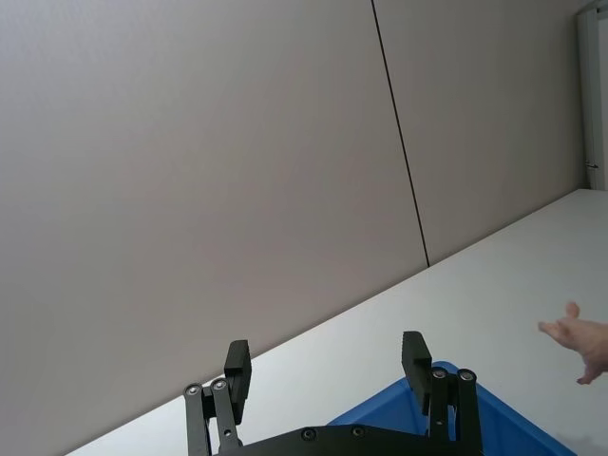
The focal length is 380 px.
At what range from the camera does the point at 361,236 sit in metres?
0.628

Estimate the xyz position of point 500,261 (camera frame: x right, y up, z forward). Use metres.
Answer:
(0.331, -0.067, 0.633)

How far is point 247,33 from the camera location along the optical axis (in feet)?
1.649

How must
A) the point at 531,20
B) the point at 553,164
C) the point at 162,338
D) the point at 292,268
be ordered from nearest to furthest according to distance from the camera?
the point at 162,338
the point at 292,268
the point at 531,20
the point at 553,164

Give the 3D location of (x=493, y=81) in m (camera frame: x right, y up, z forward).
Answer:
(0.342, 0.257, 0.676)

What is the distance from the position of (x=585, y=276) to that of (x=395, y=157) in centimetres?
33.0

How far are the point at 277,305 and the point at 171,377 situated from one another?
18.5cm

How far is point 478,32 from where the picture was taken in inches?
25.35

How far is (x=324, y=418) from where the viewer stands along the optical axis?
432mm

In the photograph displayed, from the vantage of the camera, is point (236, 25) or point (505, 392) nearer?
point (505, 392)

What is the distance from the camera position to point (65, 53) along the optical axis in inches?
16.85

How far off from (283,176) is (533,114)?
52.9 centimetres

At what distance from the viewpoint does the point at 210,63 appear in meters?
0.491

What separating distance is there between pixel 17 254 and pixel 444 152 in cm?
65.1

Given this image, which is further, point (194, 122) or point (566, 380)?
point (194, 122)

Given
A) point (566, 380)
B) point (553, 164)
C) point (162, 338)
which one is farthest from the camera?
point (553, 164)

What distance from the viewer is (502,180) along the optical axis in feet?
2.392

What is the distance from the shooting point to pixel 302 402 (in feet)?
1.523

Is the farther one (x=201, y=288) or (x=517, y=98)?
(x=517, y=98)

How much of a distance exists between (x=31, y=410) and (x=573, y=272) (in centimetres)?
77.5

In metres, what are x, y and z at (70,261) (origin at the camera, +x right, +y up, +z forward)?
(-0.294, -0.049, 0.465)

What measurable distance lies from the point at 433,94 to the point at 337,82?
0.183 metres

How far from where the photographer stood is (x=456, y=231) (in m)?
0.709
